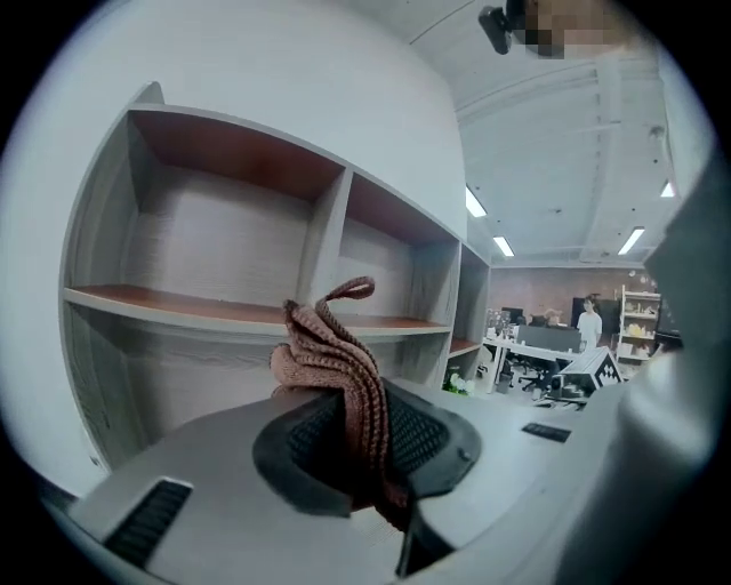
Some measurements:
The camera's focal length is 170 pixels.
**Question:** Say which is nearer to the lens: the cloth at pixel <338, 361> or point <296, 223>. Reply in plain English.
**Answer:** That would be the cloth at pixel <338, 361>.

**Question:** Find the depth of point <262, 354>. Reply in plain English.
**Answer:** It's about 269 mm away.

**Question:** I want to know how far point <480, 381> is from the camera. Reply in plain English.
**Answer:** I'd say 2391 mm.

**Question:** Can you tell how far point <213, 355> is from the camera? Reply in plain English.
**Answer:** About 219 mm.

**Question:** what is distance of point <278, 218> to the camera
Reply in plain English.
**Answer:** The camera is 266 mm from point <278, 218>.

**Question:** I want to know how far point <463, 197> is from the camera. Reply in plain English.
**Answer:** 663 mm or so.

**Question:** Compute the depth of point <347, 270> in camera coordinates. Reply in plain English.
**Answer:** Looks like 365 mm.

